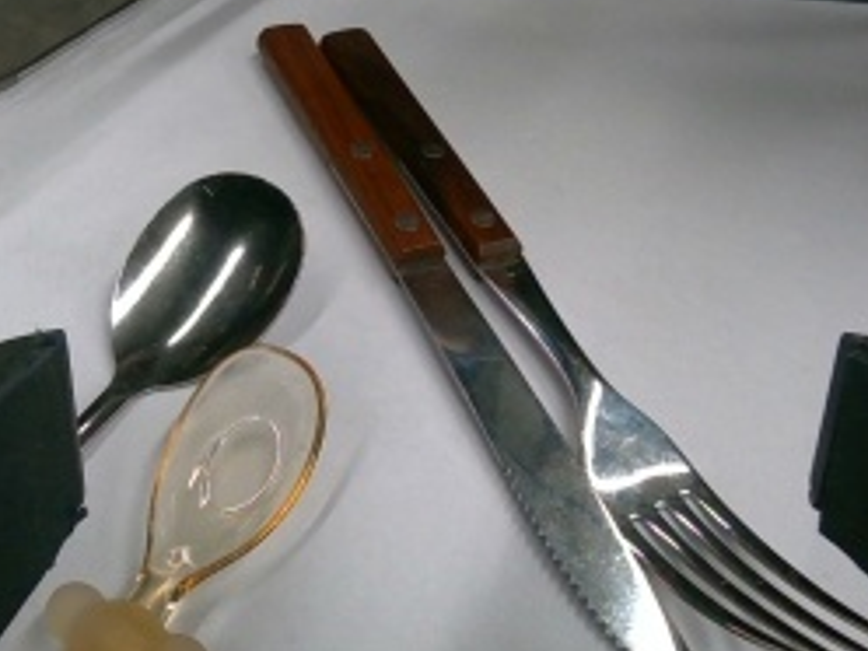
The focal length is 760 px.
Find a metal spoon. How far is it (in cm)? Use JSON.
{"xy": [211, 267], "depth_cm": 16.1}
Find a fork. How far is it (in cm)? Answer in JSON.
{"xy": [694, 544], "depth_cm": 14.3}
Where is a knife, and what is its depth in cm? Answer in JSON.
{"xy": [596, 561], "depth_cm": 13.9}
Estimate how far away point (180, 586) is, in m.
0.130
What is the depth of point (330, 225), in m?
0.193
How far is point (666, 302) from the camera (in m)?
0.188
